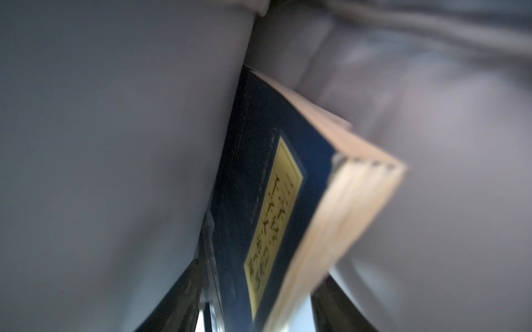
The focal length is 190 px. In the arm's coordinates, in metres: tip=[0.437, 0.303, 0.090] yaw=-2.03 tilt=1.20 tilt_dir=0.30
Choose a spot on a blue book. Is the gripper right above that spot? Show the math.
Blue book: at (266, 255)
Going straight down, the gripper lands at: (251, 268)
Gap right in the image ≈ 0.017 m
Gap up in the image ≈ 0.008 m
Image right, in the arm's axes = (cos(yaw), sin(yaw)) = (cos(-2.03), sin(-2.03)) = (-0.443, -0.896)
Image up, in the arm's axes = (-sin(yaw), cos(yaw)) = (0.896, -0.443)
Move = gap right · image right + gap up · image up = 0.017 · (-0.443, -0.896) + 0.008 · (0.896, -0.443) = (0.000, -0.019) m
Goal = tip + move = (0.437, 0.303) + (0.000, -0.019) = (0.437, 0.284) m
Length of the move = √(0.000² + (-0.019)²) = 0.019 m
Lined up (within 0.02 m)? 0.019 < 0.02, so yes
